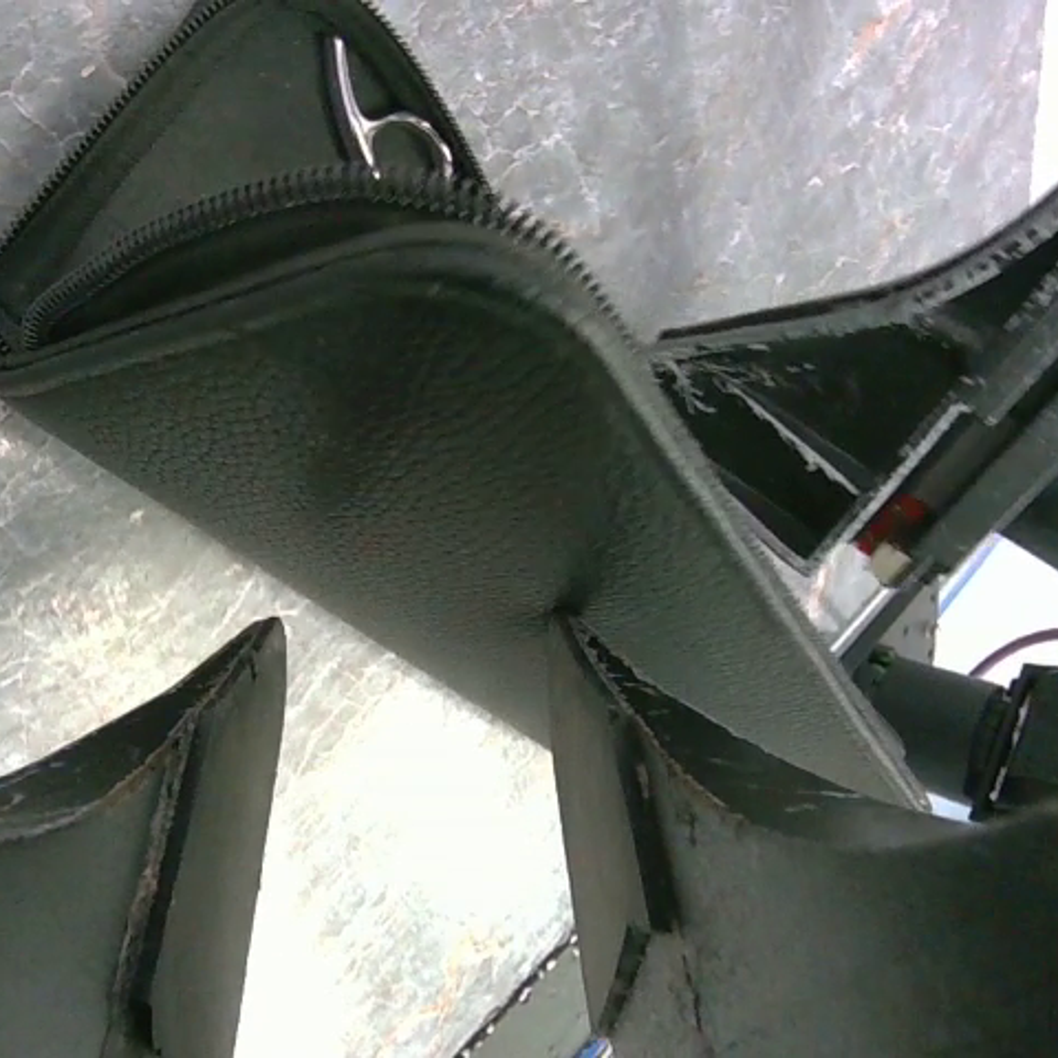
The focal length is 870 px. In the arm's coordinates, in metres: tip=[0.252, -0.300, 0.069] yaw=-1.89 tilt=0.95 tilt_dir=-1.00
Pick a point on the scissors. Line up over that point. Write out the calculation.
Scissors: at (360, 131)
Going straight down, the gripper lands at: (287, 595)
Gap right in the picture ~ 0.028 m
Gap up in the picture ~ 0.097 m
Picture right, in the arm's axes = (cos(yaw), sin(yaw)) = (cos(-1.89), sin(-1.89)) = (-0.314, -0.949)
Picture up, in the arm's axes = (-sin(yaw), cos(yaw)) = (0.949, -0.314)
Move = gap right * picture right + gap up * picture up = 0.028 * (-0.314, -0.949) + 0.097 * (0.949, -0.314) = (0.083, -0.057) m
New position = tip + move = (0.252, -0.300) + (0.083, -0.057) = (0.335, -0.357) m
Distance to move = sqrt(0.083**2 + (-0.057)**2) = 0.101 m
Lined up already (within 0.02 m)? 0.101 >= 0.02, so no
